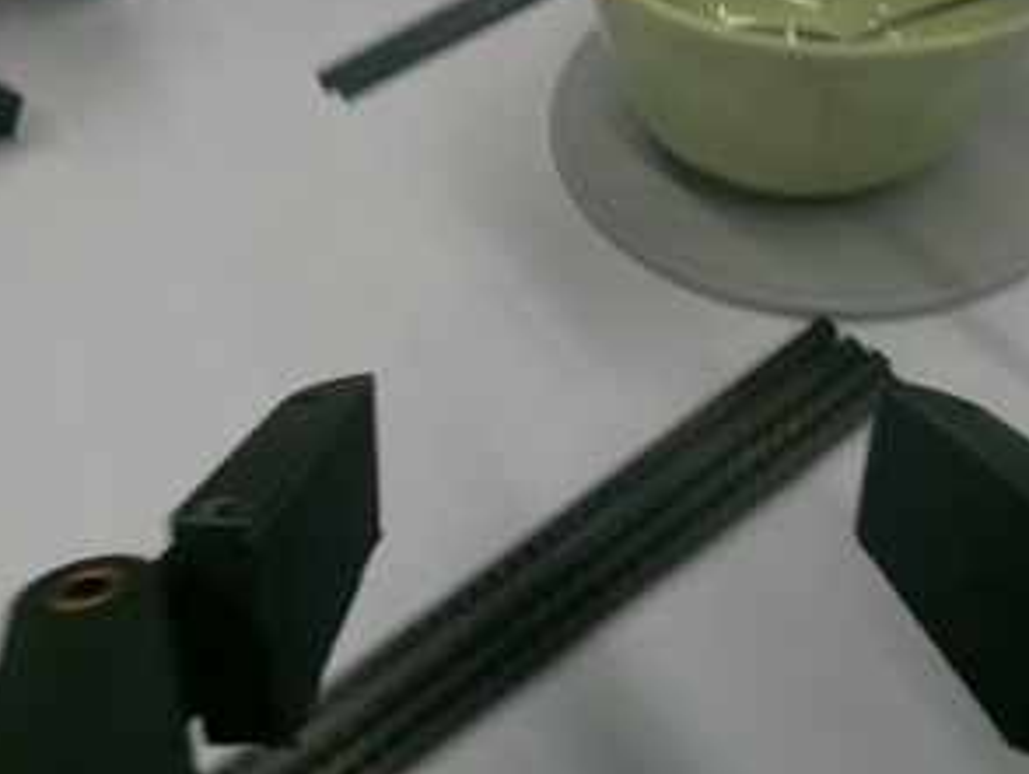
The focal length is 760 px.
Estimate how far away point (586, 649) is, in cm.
15.7
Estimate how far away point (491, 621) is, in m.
0.158
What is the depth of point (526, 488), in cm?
17.6
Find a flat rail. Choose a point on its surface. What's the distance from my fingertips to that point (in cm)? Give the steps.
Where the fingertips would meet: at (605, 411), depth ≈ 11.2 cm
Flat rail: at (628, 534), depth ≈ 16.5 cm
Ahead = object depth − fingertip depth = 16.5 − 11.2 = 5.3 cm
Right of the fingertips ≈ 0.9 cm
Down from the fingertips ≈ 3.0 cm
Straight-line distance = √(ahead² + right² + down²) = √(5.3² + 0.9² + 3.0²) = 6.2 cm
